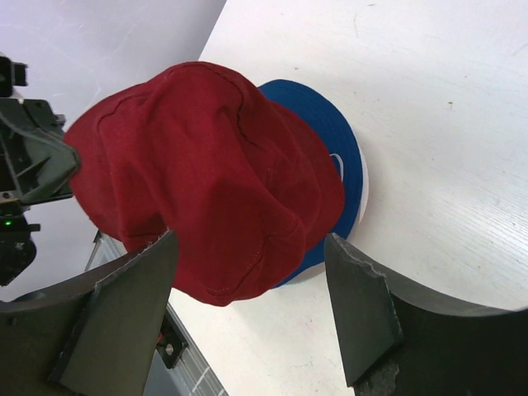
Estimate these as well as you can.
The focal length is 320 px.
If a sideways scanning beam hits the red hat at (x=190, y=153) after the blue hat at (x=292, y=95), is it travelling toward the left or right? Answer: left
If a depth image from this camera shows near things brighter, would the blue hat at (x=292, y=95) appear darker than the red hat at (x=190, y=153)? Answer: yes
